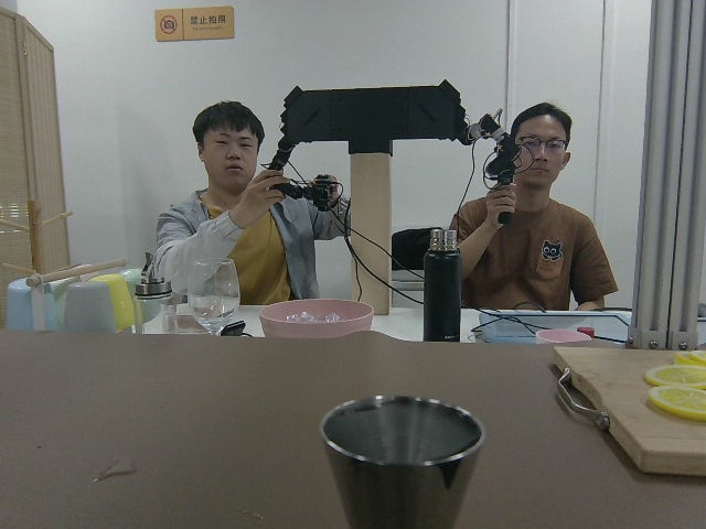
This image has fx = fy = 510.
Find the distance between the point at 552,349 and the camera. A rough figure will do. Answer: 0.6 metres
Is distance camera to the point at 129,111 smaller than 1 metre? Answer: no
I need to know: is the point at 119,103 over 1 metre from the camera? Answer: yes
